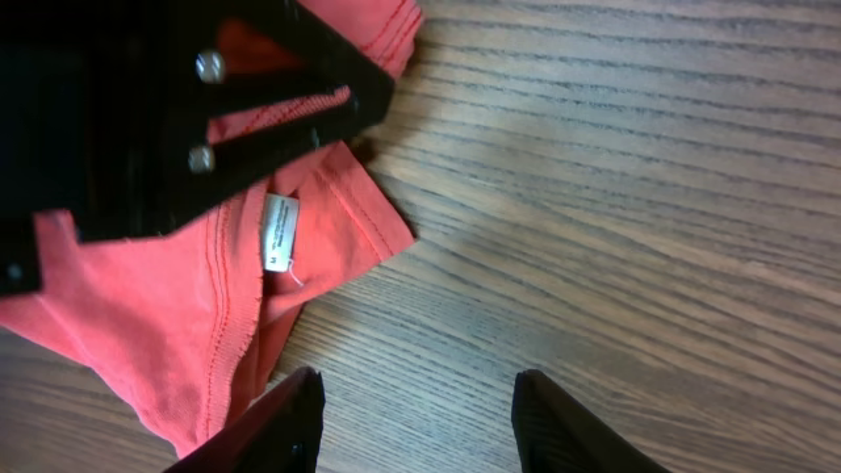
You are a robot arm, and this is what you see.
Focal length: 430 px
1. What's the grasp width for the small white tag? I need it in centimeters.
I'd put it at 1.4 cm.
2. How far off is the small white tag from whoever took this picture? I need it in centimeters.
Its depth is about 18.4 cm.
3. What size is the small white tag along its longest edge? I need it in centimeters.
About 3.3 cm, I think.
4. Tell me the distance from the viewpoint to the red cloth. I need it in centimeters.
Close to 20.1 cm.
